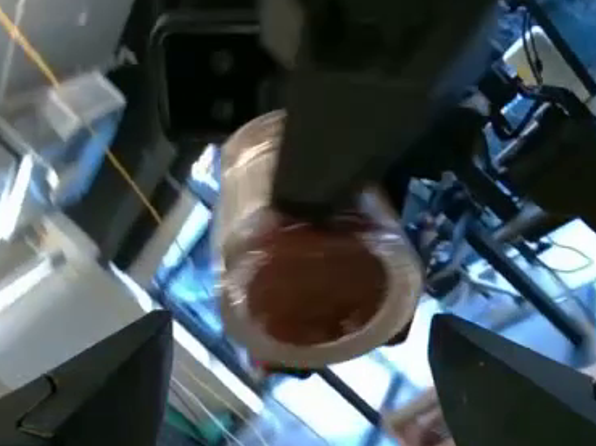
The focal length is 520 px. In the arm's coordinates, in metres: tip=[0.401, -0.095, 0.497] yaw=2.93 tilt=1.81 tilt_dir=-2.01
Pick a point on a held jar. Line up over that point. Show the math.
Held jar: pixel (314, 277)
Going straight down, the gripper lands at: (299, 334)
Gap right in the picture ≈ 0.010 m
Gap up in the picture ≈ -0.009 m (measured parallel to the ground, though from here the point appears above the landing spot)
Picture right, in the arm's axes = (cos(yaw), sin(yaw)) = (cos(2.93), sin(2.93)) = (-0.978, 0.210)
Picture up, in the arm's axes = (-sin(yaw), cos(yaw)) = (-0.210, -0.978)
Move = gap right × picture right + gap up × picture up = 0.010 × (-0.978, 0.210) + (-0.009) × (-0.210, -0.978) = (-0.008, 0.011) m
Target = tip + move = (0.401, -0.095) + (-0.008, 0.011) = (0.393, -0.084) m
Distance to move = √((-0.008)² + 0.011²) = 0.014 m
Lined up before moving (within 0.02 m)? 0.014 < 0.02, so yes
